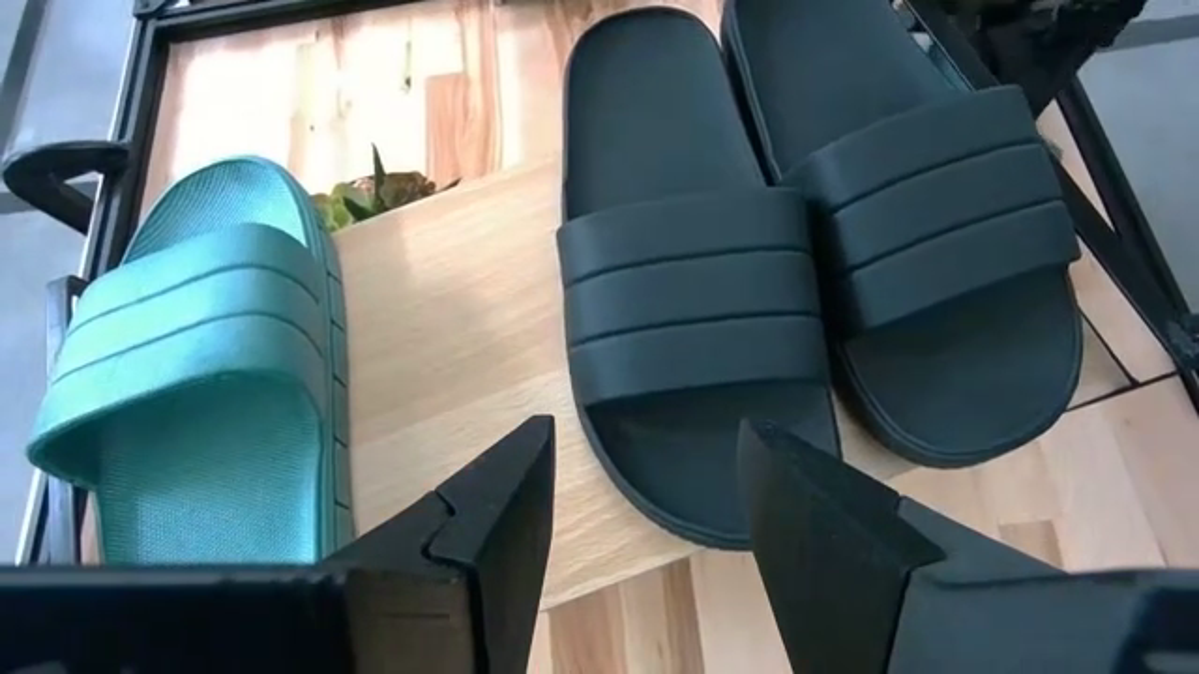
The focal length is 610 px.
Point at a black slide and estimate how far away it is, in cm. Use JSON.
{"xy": [684, 255], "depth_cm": 20.9}
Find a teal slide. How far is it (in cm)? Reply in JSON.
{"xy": [193, 427], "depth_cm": 22.9}
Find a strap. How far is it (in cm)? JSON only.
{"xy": [222, 324], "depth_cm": 21.4}
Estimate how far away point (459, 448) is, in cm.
25.3
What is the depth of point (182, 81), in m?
0.543
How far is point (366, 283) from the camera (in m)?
0.284
